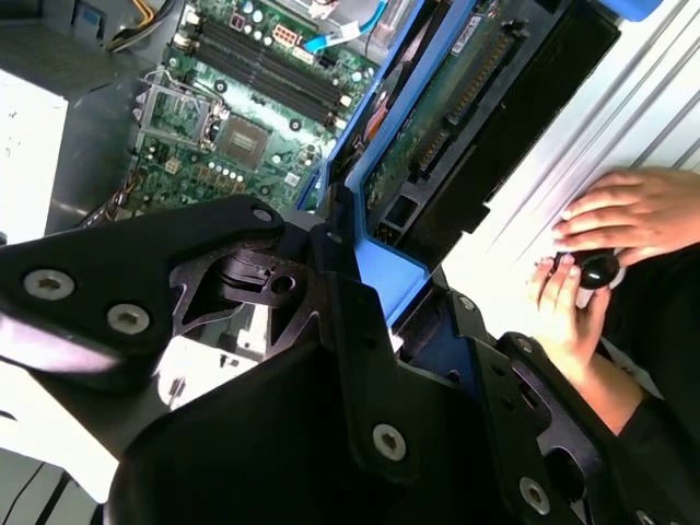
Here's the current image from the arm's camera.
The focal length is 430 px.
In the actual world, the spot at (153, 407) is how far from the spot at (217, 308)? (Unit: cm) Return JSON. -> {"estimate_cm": 3.7}
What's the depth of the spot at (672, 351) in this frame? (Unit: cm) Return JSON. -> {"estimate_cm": 62.4}
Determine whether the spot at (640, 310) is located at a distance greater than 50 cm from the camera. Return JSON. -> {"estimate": true}
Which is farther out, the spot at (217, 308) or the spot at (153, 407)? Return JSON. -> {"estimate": "spot at (217, 308)"}
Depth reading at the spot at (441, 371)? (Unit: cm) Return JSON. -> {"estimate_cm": 11.0}
